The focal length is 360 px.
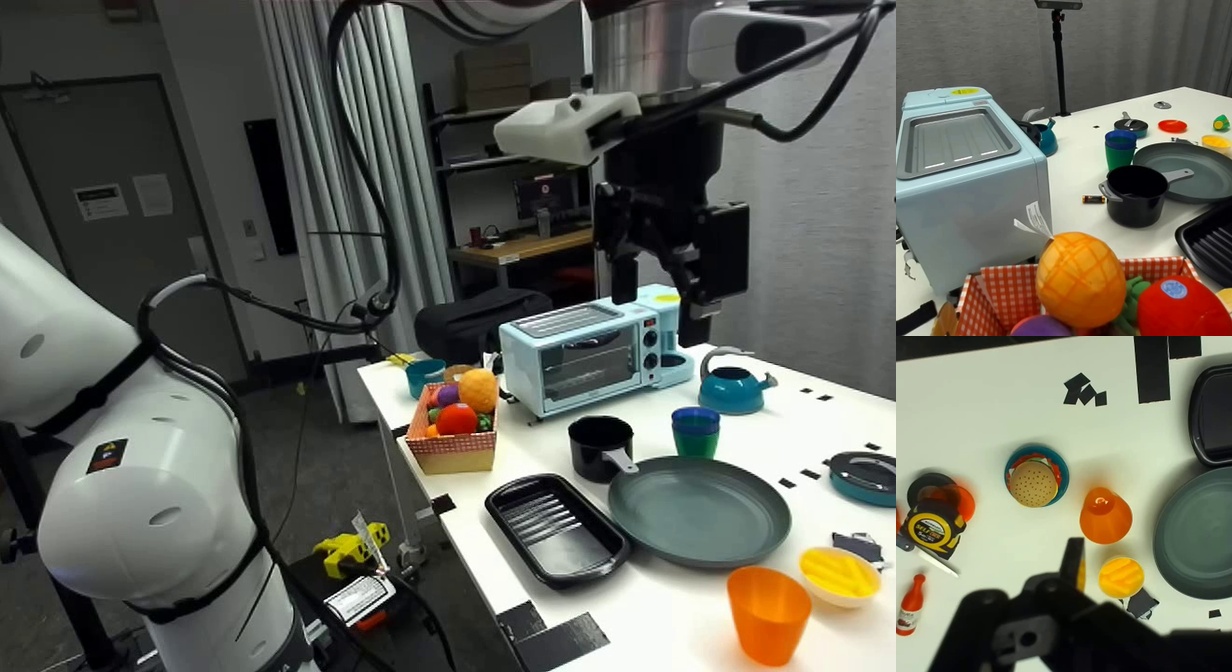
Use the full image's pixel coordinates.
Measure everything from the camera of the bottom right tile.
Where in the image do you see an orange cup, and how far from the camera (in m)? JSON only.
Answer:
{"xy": [1106, 516], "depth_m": 0.571}

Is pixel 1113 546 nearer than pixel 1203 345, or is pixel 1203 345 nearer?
pixel 1203 345

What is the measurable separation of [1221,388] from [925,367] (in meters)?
0.427

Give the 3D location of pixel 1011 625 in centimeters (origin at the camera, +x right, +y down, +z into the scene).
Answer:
(-1.5, 3.7, 11.2)

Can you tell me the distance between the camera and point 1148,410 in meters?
0.545

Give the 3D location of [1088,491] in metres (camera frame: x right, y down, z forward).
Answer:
(0.041, -0.020, 0.592)

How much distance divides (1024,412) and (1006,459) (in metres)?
0.077

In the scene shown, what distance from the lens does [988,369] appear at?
0.526 m

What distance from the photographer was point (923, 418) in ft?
1.808

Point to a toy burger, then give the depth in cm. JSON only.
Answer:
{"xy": [1035, 482], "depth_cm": 52.5}

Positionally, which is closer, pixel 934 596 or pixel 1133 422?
pixel 1133 422

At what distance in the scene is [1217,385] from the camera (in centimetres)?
52.3

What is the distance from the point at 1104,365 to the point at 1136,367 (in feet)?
0.151

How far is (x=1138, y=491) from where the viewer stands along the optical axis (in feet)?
1.946

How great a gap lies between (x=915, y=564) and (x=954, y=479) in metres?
0.167

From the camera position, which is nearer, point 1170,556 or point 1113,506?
point 1113,506

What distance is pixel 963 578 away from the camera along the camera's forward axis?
2.127 ft

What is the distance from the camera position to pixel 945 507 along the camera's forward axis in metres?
0.553

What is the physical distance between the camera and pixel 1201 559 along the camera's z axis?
641 mm
